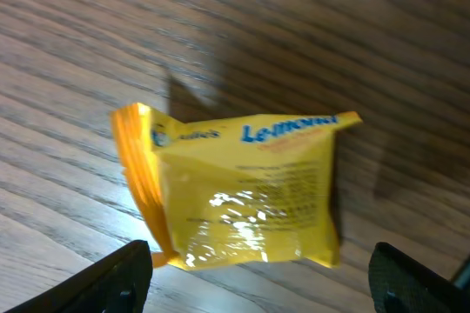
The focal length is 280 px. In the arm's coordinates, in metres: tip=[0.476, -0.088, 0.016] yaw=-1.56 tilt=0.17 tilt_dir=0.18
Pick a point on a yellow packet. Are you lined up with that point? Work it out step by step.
Yellow packet: at (230, 176)
Going straight down, the gripper lands at: (255, 255)
Error right in the image ~ -0.008 m
Error up in the image ~ 0.028 m
Image right, in the arm's axes = (cos(yaw), sin(yaw)) = (cos(-1.56), sin(-1.56)) = (0.011, -1.000)
Image up, in the arm's axes = (-sin(yaw), cos(yaw)) = (1.000, 0.011)
Move = error right * image right + error up * image up = -0.008 * (0.011, -1.000) + 0.028 * (1.000, 0.011) = (0.028, 0.008) m
New position = tip + move = (0.476, -0.088) + (0.028, 0.008) = (0.504, -0.080) m
Length of the move = sqrt(0.028**2 + 0.008**2) = 0.029 m
Lined up (within 0.02 m)? 0.029 >= 0.02, so no
